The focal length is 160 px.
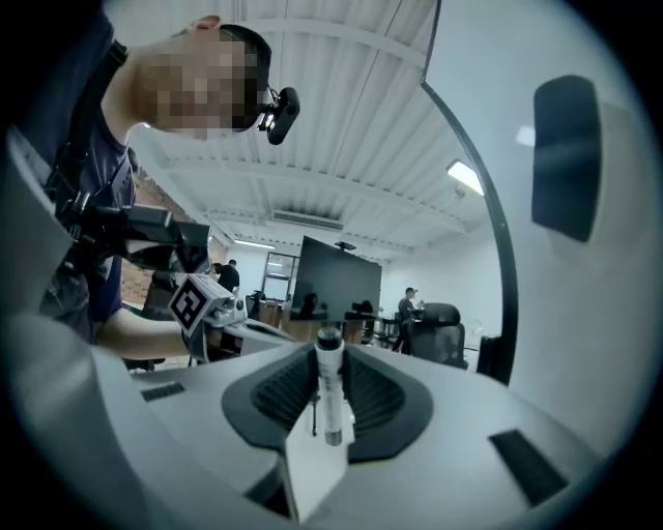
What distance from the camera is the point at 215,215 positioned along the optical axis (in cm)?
317.1

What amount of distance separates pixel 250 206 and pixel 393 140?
302.0cm

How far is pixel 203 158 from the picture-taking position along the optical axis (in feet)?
5.893

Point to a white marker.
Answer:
(329,389)

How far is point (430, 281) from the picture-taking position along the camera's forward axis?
11.835 feet

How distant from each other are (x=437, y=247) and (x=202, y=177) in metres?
5.391

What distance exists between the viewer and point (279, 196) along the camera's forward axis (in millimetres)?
2779

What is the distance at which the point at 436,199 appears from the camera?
2293 millimetres

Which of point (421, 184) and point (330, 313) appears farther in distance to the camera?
point (421, 184)

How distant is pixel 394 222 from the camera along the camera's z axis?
126.39 inches

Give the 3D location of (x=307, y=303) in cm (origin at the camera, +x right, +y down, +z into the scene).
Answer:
(-19.7, 35.3, 126.9)

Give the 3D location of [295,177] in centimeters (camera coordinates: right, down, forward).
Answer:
(-50.2, -120.7, 205.8)

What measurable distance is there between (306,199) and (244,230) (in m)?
2.080

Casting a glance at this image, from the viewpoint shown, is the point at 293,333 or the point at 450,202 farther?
the point at 450,202

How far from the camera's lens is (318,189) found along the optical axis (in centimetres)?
254.2

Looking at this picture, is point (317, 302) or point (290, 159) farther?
point (290, 159)

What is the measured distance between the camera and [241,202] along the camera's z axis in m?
2.993

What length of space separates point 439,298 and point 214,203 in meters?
5.696
